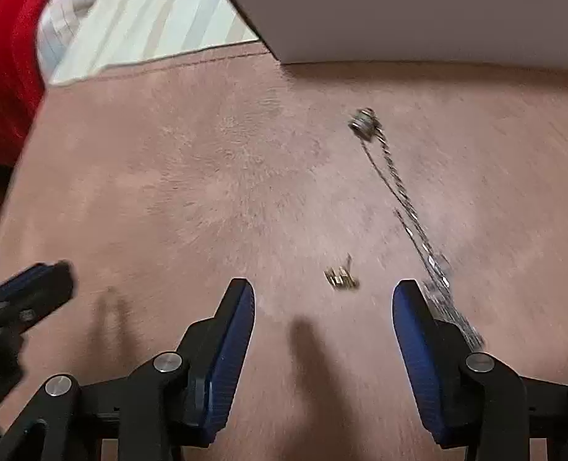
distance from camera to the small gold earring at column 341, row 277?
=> ~15.4 centimetres
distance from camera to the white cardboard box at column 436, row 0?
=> ~12.0 centimetres
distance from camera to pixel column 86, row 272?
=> ~22.0 centimetres
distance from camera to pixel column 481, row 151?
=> ~14.2 centimetres
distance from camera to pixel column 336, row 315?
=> ~15.1 centimetres
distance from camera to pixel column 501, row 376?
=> ~6.5 centimetres
